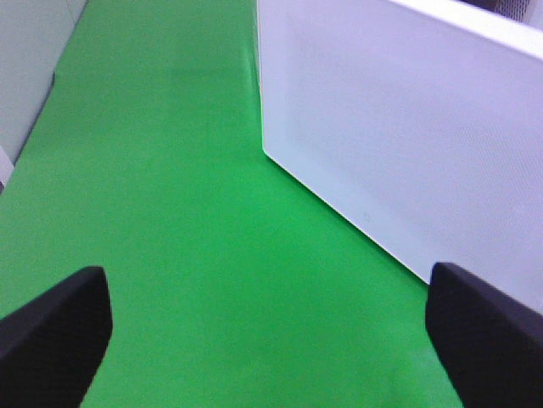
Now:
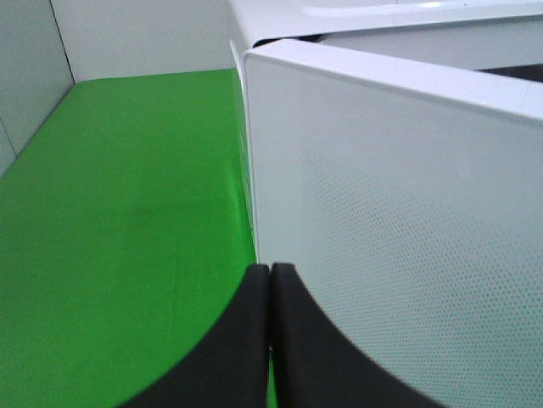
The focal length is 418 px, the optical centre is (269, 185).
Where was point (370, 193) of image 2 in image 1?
[316, 37]
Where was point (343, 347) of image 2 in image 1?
on the gripper
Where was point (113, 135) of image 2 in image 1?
[149, 12]
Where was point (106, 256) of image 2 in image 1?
[155, 98]
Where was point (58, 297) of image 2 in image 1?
[127, 120]
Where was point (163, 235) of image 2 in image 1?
[194, 88]
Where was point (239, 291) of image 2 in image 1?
on the gripper
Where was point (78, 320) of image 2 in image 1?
[142, 133]
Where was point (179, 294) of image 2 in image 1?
[207, 123]
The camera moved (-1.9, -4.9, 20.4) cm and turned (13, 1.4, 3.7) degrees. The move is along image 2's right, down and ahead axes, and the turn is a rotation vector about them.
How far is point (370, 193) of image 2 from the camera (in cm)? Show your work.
In image 1: (316, 37)
Lens distortion: small
Without the rotation = (316, 37) rotated by (-13, -1.4, -3.7) degrees = (297, 135)
Disparity in x = 297 - 370 = -73 px
Pixels from centre = 297 - 269 = 28 px
Depth = (focal length * move right - pixels from centre * move ahead) / disparity = (418 * (-1.9) - 28 * 20.4) / (-73) = (-794.2 - 571.2) / (-73) = -1365.4 / (-73) = 18.7 cm
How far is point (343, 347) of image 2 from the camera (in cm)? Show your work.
In image 1: it moves with the camera, so can't triangulate
Depth by eye ~ 7.7 cm
